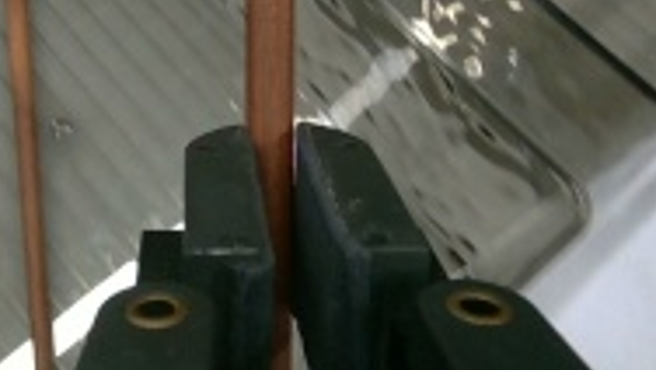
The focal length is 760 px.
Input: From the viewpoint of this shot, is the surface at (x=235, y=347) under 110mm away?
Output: Yes
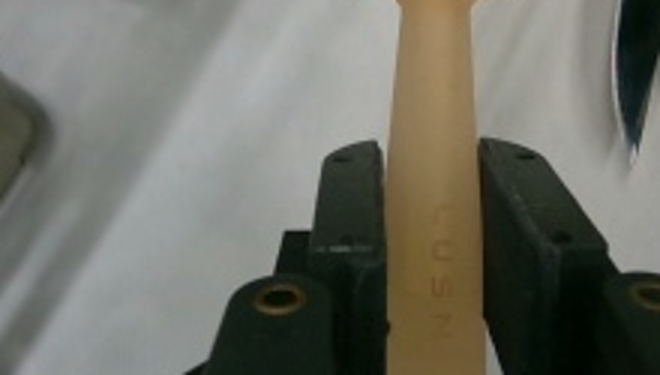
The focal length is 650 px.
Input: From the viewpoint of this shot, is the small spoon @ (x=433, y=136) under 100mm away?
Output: Yes
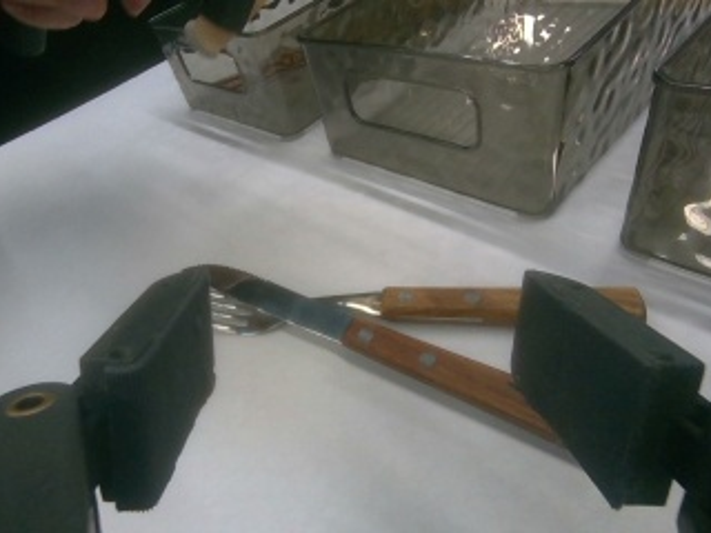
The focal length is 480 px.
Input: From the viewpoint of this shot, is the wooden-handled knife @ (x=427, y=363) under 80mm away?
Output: No
